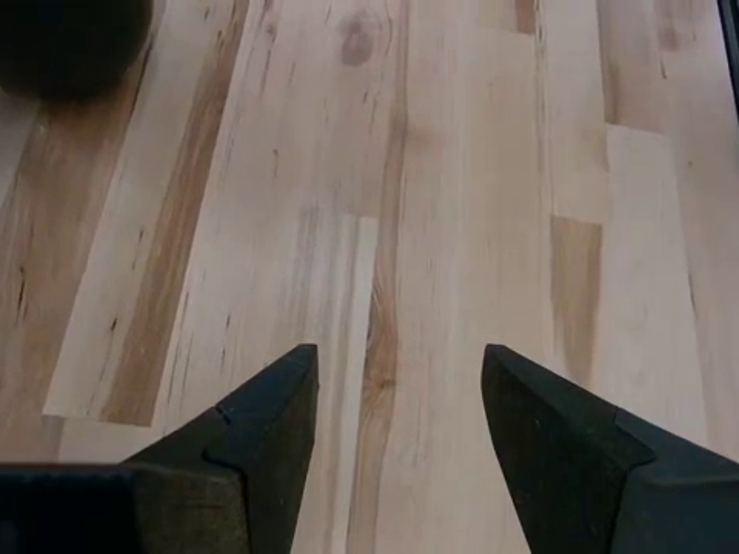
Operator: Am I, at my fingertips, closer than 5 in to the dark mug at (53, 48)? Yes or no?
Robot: no
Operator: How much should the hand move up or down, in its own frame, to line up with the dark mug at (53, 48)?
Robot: 3.0 in up
